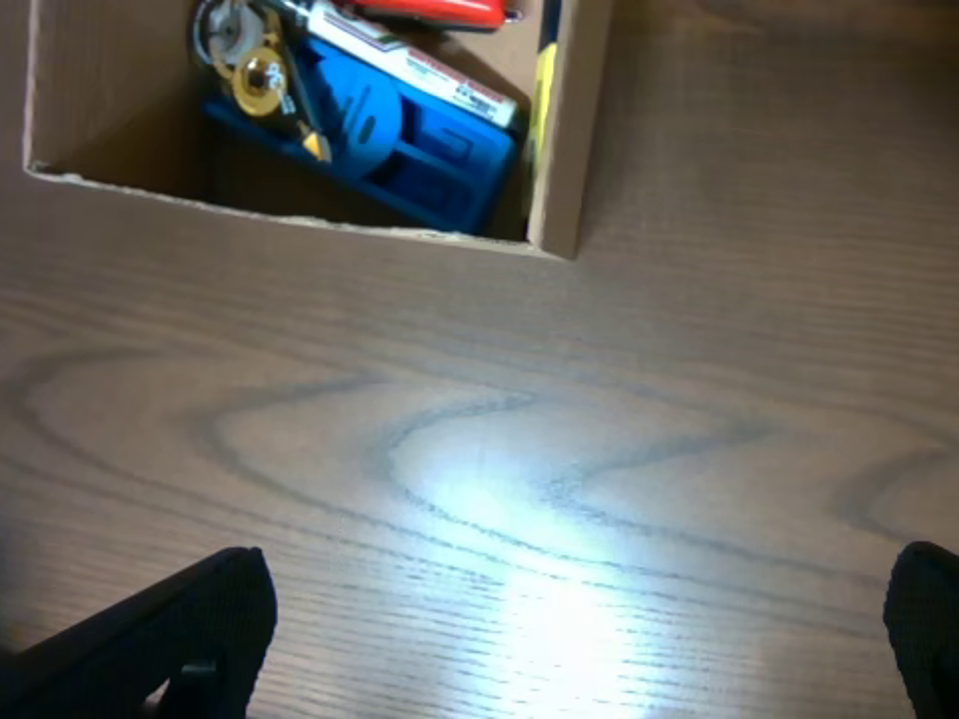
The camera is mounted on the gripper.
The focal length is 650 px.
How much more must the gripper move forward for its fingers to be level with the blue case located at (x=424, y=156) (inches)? about 8.9 in
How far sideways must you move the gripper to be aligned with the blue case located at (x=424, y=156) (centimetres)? left by 6.9 cm
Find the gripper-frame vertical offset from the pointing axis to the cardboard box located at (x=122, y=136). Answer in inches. up by 1.7 in
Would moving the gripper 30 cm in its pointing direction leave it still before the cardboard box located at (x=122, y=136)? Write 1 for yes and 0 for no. 0
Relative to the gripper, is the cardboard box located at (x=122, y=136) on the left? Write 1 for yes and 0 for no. 1
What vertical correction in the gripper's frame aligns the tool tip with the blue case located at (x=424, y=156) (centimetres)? up by 3.3 cm
